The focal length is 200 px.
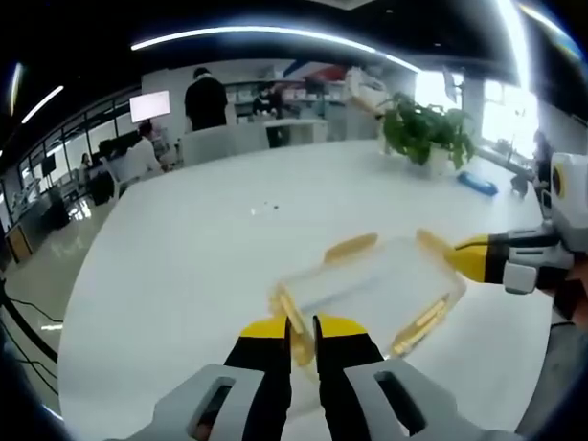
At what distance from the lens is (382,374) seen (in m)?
0.05

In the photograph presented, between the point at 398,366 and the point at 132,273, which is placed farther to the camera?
the point at 132,273

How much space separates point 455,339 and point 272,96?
158.40 inches

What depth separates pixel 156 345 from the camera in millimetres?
167

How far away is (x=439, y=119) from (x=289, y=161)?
0.58m

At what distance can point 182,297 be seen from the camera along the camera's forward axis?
0.780ft

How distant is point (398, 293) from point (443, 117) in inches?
24.77

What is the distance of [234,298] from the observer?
0.24 m

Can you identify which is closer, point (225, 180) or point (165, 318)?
point (165, 318)

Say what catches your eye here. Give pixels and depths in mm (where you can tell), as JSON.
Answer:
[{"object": "white tabletop", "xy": [199, 249], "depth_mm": 328}, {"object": "clear plastic food container", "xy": [372, 290]}]

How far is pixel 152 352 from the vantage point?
0.16m

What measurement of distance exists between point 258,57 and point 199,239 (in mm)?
4385

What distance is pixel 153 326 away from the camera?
0.19 metres

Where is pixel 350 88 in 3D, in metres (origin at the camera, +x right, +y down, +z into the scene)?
(0.406, -0.982, 1.242)

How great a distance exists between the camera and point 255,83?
328.2 centimetres

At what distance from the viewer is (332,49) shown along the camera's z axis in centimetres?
312.1

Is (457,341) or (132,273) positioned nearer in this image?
(457,341)

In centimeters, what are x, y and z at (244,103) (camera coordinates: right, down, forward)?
(-96.7, -225.0, 339.8)
